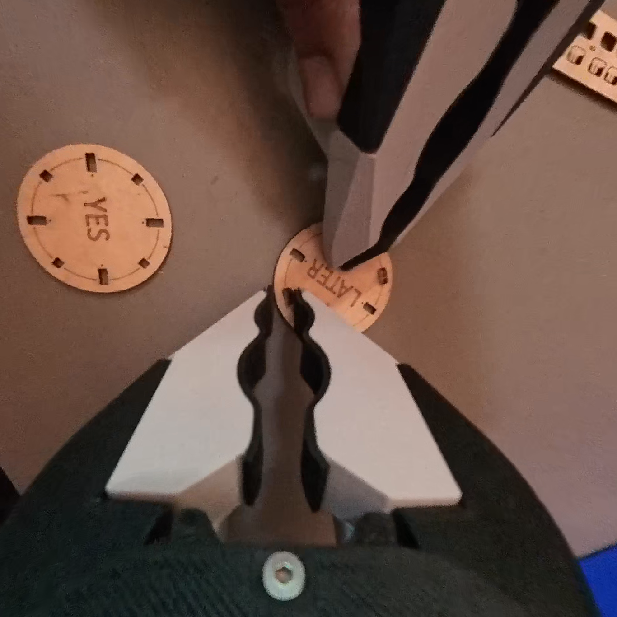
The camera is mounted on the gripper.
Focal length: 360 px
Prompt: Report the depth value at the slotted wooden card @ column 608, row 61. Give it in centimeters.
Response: 16.7

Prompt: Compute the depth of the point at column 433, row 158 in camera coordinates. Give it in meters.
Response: 0.120

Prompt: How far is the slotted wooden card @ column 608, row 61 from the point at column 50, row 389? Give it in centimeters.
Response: 26.9

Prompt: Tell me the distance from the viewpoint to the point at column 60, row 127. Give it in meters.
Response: 0.125

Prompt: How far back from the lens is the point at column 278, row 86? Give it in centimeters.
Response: 14.0

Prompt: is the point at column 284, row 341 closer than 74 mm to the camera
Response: no

